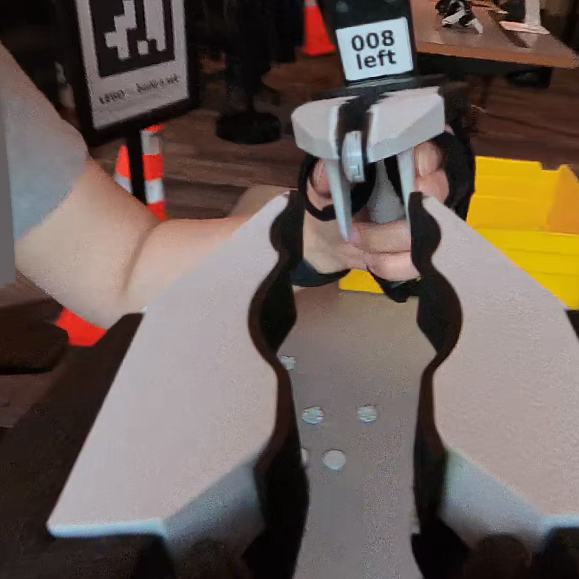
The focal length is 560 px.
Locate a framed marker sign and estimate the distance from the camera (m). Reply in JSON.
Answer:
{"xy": [130, 11], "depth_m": 0.779}

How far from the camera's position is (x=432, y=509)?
80 mm

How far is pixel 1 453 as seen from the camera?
7.9cm

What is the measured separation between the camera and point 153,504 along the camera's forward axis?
70 millimetres

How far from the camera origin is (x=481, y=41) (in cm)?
167.8

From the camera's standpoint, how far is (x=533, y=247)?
540mm

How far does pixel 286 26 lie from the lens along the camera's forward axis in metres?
3.46

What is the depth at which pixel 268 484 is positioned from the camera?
0.07 meters

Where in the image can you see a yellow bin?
(543,228)

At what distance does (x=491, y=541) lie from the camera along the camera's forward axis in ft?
0.20
